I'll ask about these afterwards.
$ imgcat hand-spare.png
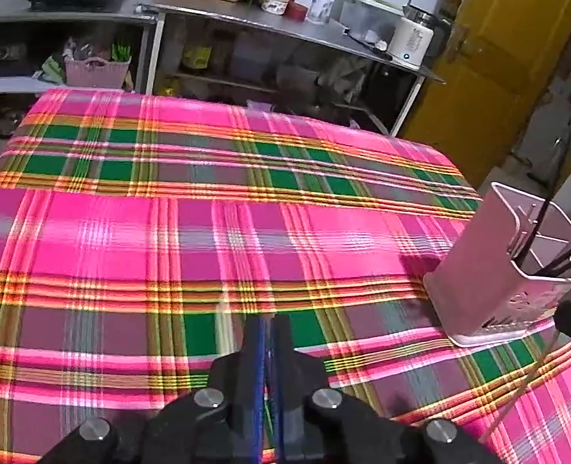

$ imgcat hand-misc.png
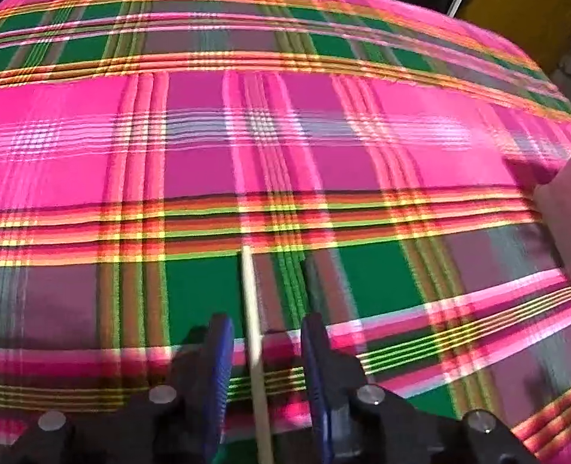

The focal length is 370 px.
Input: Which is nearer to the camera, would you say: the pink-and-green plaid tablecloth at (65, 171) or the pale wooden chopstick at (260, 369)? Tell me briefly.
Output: The pale wooden chopstick is closest.
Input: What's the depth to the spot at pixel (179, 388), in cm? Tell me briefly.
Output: 8.4 centimetres.
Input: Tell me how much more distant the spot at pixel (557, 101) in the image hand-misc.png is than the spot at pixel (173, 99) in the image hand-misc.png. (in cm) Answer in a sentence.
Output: The spot at pixel (557, 101) in the image hand-misc.png sits 18.5 centimetres further back.
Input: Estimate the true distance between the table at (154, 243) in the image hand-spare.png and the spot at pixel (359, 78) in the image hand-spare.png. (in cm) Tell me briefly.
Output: Straight line: 155.6 centimetres.
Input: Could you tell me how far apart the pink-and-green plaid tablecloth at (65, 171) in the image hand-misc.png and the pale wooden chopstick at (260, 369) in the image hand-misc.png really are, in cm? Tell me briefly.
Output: It comes to 13.3 centimetres.
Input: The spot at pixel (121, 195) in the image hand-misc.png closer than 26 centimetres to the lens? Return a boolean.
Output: True
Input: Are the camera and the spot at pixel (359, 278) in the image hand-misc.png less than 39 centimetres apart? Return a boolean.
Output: True
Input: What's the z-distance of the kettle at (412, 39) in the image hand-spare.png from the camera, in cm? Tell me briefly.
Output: Estimated at 119.5 centimetres.
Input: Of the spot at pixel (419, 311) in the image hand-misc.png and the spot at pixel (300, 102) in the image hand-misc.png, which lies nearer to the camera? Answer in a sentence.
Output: It looks like the spot at pixel (419, 311) in the image hand-misc.png is nearer.
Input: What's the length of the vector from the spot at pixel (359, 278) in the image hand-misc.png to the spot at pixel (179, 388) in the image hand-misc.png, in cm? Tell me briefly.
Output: Roughly 10.4 centimetres in a straight line.
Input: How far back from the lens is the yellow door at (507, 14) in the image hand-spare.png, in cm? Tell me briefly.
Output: Its depth is about 124.3 centimetres.
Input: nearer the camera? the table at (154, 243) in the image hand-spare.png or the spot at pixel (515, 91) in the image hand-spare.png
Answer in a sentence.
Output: The table at (154, 243) in the image hand-spare.png is the nearer one.
